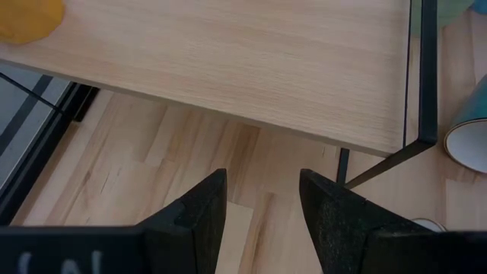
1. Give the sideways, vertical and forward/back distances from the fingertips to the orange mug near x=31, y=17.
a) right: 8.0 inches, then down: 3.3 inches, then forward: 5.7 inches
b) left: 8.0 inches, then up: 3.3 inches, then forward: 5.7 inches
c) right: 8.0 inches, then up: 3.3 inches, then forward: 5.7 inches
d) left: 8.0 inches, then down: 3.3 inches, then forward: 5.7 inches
b
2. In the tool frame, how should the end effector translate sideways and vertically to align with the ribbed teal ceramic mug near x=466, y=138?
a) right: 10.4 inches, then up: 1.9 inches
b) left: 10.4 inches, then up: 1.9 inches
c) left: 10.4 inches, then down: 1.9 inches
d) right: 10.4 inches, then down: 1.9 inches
d
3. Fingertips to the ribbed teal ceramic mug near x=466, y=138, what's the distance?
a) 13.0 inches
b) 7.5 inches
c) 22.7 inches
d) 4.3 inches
a
